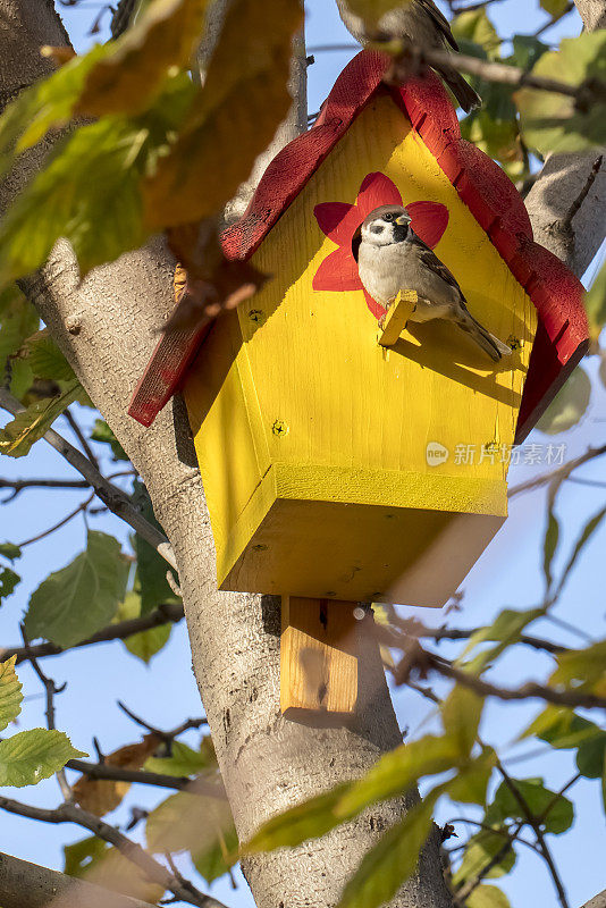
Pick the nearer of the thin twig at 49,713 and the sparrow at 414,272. sparrow
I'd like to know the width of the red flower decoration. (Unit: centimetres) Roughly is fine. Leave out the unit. 9
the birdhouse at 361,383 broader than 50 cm no
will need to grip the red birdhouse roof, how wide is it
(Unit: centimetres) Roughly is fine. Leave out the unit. 23
